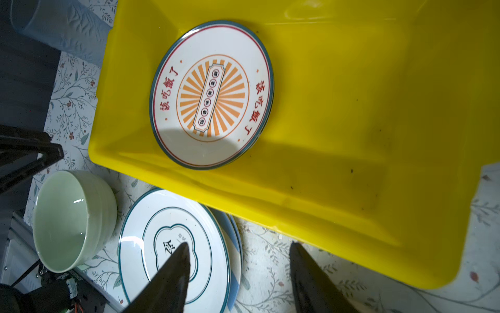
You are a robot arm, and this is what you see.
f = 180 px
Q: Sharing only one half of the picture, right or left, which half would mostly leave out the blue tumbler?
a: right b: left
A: a: right
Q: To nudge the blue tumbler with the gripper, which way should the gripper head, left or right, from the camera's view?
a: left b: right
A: a: left
